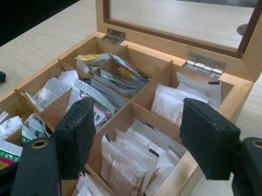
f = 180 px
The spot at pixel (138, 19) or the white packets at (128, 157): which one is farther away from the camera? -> The spot at pixel (138, 19).
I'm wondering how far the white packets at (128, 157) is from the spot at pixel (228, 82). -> 11.4 centimetres.
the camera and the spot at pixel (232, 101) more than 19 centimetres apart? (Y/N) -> N.
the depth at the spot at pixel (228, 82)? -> 16.8 centimetres.
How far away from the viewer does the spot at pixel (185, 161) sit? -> 12.8 centimetres.
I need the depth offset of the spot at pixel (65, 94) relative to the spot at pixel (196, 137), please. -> 11.3 centimetres.
